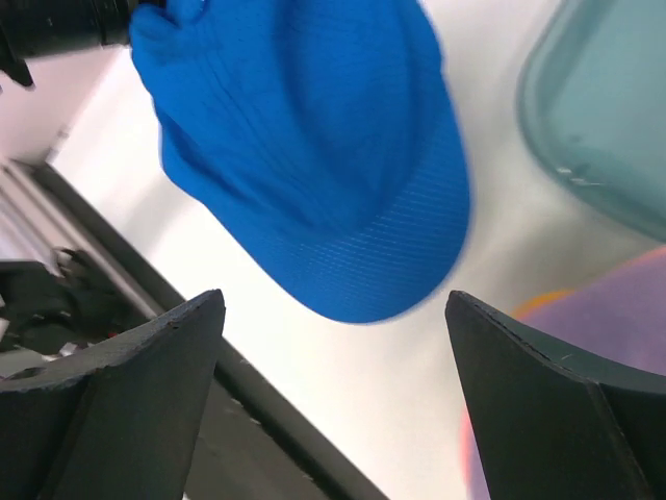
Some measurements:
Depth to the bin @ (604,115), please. Around 35.8 centimeters.
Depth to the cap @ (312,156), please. Around 21.4 centimeters.
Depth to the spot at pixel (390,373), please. Around 39.1 centimeters.
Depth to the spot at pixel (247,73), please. Around 19.2 centimeters.
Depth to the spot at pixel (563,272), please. Around 35.5 centimeters.
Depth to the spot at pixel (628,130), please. Around 35.1 centimeters.
